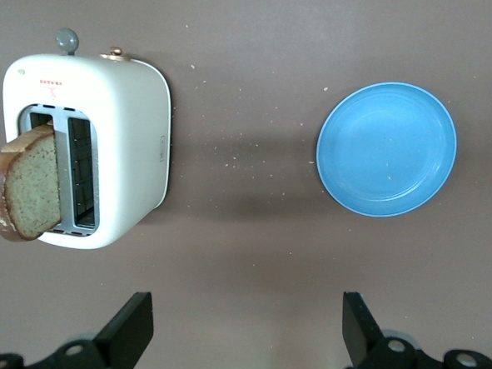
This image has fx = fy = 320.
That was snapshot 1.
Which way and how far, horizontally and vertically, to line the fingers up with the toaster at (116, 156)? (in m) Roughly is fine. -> 0.16 metres left and 0.07 metres up
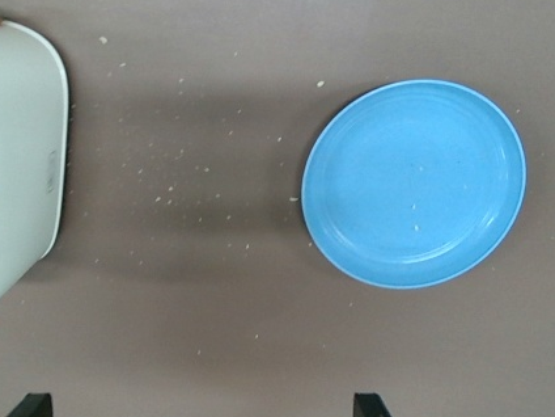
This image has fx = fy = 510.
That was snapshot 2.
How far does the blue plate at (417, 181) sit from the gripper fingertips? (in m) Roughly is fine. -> 0.37 metres
